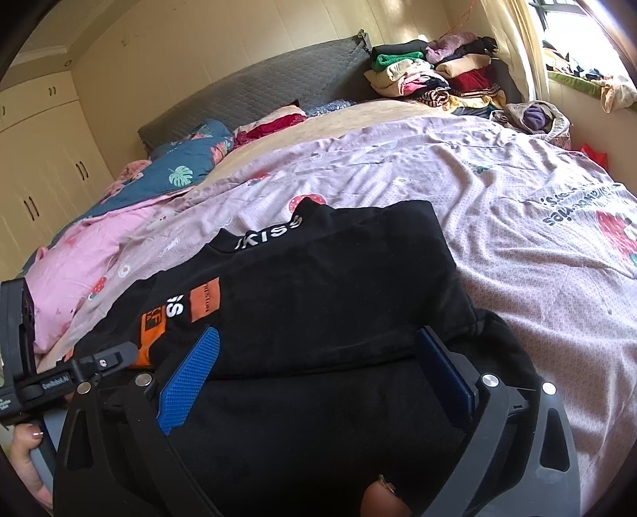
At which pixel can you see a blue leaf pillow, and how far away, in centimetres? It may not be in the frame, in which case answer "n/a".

x=179, y=171, 86.3cm

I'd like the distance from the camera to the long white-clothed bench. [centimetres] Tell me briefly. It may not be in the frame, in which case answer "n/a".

n/a

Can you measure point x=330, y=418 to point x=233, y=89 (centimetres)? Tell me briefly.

I'd say 214.4cm.

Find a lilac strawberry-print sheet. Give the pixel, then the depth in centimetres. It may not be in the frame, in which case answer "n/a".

x=518, y=191, 22.1cm

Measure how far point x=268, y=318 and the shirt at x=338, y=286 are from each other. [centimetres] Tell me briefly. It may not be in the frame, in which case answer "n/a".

About 6.4cm, straight-line.

